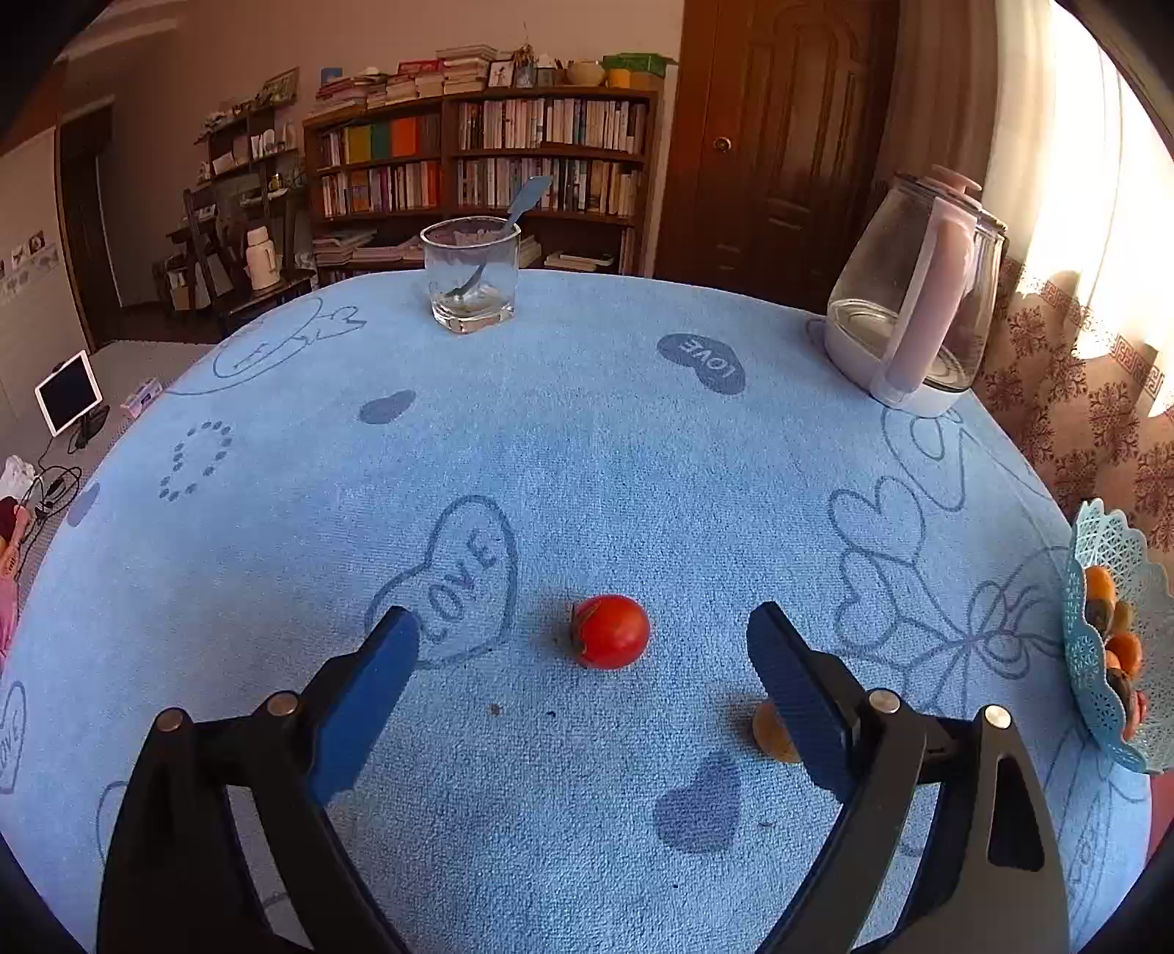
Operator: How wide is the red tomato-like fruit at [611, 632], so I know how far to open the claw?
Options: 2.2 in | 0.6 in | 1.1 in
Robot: 1.1 in
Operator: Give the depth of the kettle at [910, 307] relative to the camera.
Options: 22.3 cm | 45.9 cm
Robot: 22.3 cm
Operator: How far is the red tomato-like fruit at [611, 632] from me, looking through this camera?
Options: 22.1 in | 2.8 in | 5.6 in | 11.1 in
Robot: 5.6 in
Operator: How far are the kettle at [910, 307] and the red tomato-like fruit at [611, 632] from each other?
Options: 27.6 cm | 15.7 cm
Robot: 27.6 cm
